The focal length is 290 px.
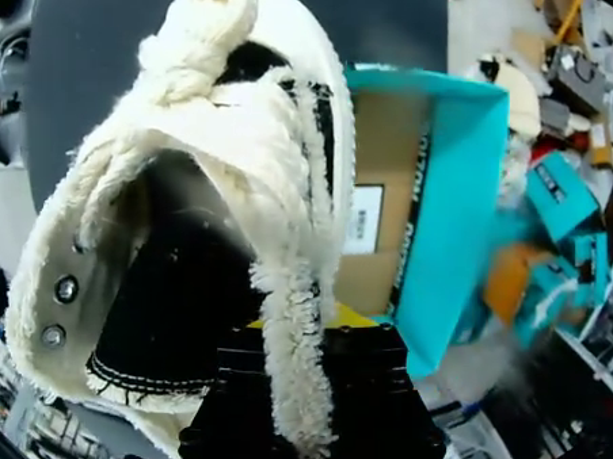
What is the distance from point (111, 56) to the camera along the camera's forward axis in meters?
0.272

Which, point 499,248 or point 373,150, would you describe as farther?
point 499,248

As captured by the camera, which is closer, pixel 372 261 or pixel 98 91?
pixel 98 91

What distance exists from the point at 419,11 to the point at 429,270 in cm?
37.3

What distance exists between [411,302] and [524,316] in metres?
1.008

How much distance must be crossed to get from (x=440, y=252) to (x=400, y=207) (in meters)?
0.097

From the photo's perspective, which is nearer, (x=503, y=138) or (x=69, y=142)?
(x=503, y=138)

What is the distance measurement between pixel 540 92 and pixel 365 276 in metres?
1.277

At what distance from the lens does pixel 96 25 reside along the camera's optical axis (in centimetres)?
24.5

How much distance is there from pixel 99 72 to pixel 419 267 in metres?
0.540

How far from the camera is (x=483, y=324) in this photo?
146.1 centimetres

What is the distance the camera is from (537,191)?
101.6 cm

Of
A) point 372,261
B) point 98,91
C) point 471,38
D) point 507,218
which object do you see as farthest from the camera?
point 507,218

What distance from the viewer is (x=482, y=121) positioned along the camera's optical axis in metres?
0.255

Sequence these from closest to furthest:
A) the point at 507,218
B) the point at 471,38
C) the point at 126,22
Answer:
the point at 126,22 → the point at 471,38 → the point at 507,218

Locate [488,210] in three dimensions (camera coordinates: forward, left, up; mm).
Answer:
(265, -196, 15)

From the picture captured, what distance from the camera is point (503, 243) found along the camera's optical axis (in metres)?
1.211

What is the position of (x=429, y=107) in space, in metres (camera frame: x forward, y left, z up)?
(0.341, -0.168, 0.163)

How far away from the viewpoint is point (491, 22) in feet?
2.960

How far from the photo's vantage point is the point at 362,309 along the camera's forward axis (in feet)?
1.594

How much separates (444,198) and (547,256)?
1.097 meters

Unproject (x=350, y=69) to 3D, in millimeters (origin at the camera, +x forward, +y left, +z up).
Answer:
(192, -33, 120)

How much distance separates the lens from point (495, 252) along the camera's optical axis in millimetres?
1214
